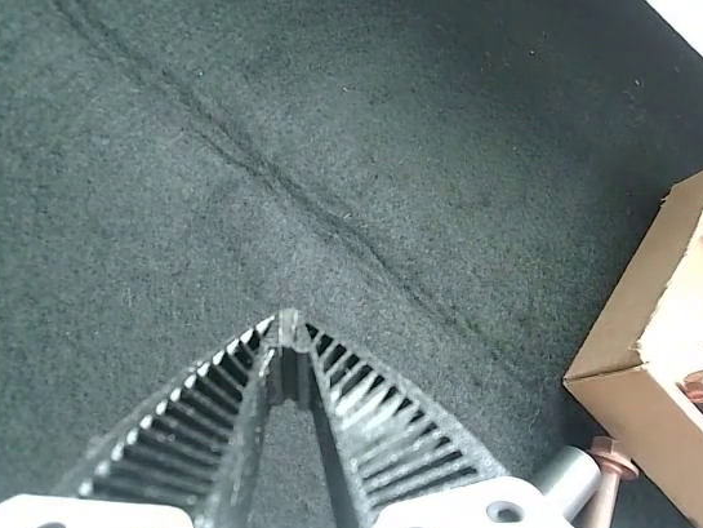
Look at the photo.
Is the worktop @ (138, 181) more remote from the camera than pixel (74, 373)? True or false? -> True
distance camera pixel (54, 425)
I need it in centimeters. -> About 15.8 cm
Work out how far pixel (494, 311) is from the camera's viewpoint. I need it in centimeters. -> About 24.0 cm
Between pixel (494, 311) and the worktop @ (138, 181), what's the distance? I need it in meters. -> About 0.145 m
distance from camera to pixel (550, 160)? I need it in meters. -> About 0.296 m
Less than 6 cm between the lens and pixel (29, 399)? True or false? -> False
